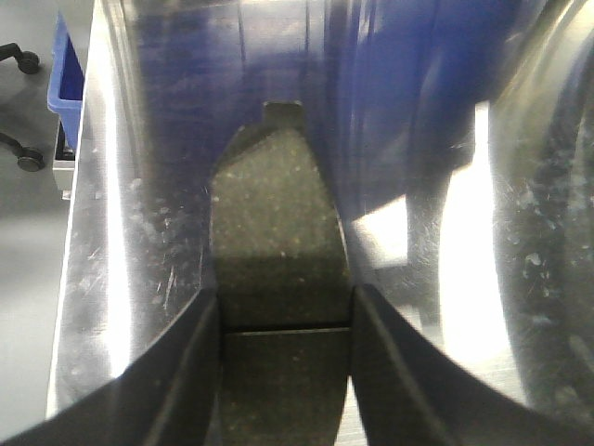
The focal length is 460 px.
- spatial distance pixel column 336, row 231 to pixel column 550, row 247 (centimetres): 31.2
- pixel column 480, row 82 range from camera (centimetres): 45.6
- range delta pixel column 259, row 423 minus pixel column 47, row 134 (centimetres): -124.5
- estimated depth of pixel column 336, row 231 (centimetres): 11.6
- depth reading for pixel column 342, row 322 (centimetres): 11.9
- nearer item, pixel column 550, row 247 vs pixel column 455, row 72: pixel column 550, row 247
